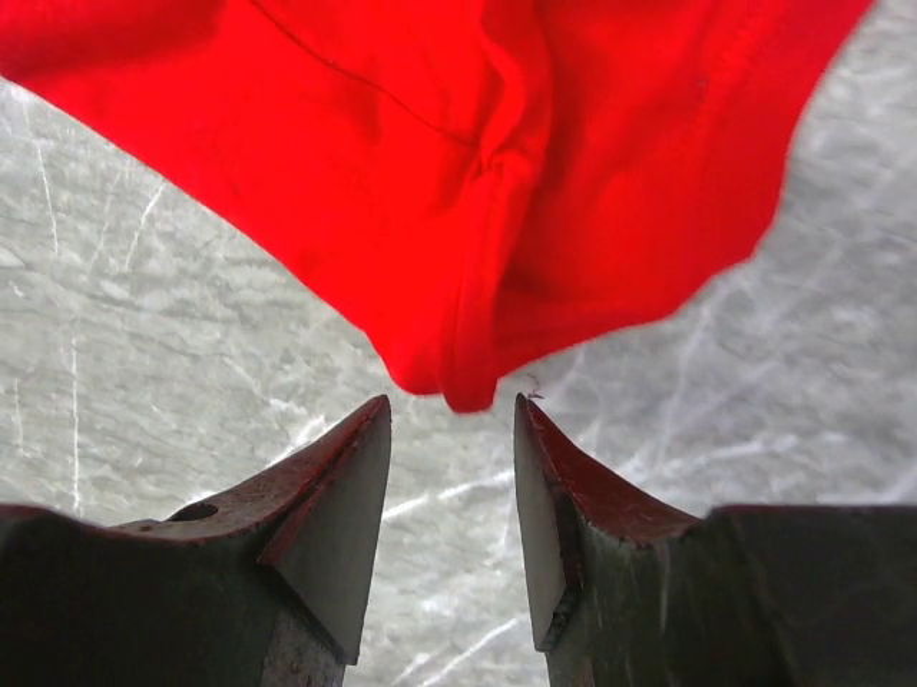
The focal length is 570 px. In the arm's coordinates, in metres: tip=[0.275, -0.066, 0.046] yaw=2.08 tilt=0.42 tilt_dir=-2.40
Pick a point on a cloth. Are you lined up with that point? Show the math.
Cloth: at (507, 182)
Where the gripper would land: (455, 388)
Error right in the picture ≈ 0.014 m
Error up in the picture ≈ 0.055 m
Picture right, in the arm's axes = (cos(yaw), sin(yaw)) = (cos(2.08), sin(2.08)) = (-0.487, 0.873)
Picture up, in the arm's axes = (-sin(yaw), cos(yaw)) = (-0.873, -0.487)
Move = error right * picture right + error up * picture up = 0.014 * (-0.487, 0.873) + 0.055 * (-0.873, -0.487) = (-0.055, -0.015) m
New position = tip + move = (0.275, -0.066) + (-0.055, -0.015) = (0.220, -0.081) m
Length of the move = sqrt((-0.055)^2 + (-0.015)^2) = 0.057 m
Lined up (within 0.02 m)? 0.057 >= 0.02, so no
